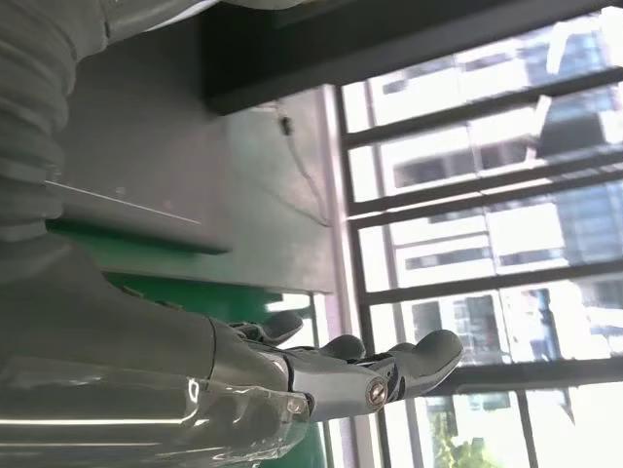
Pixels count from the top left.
Operator: Compute the depth of the surface at (383,181) in camera coordinates.
Robot: 2.85 meters.
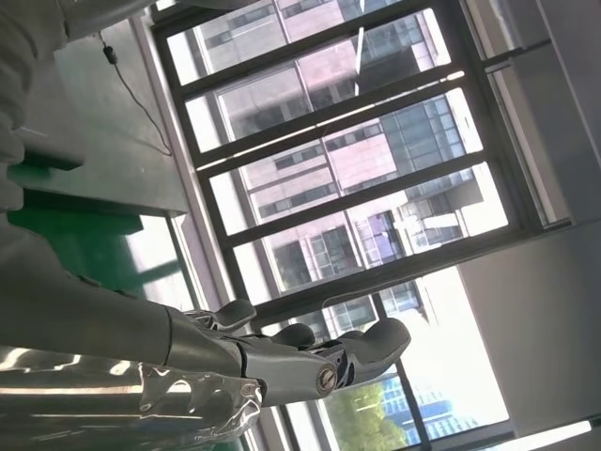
Operator: Compute the depth of the surface at (501,348) in camera coordinates.
Robot: 2.52 meters.
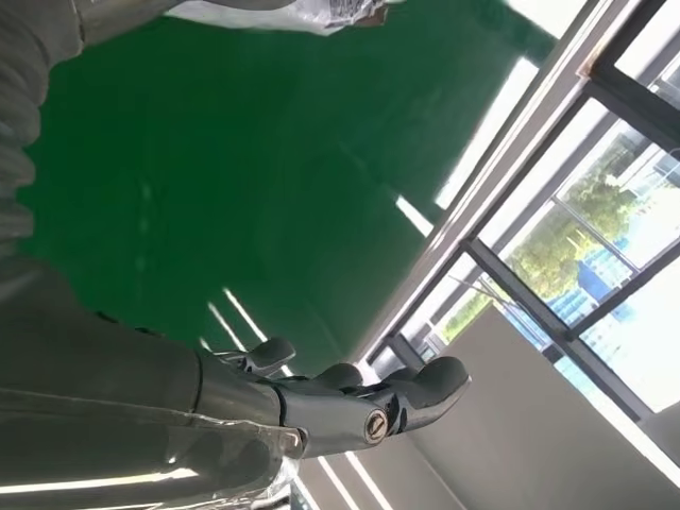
Operator: Compute the depth of the surface at (551,393) in camera coordinates.
Robot: 2.30 meters.
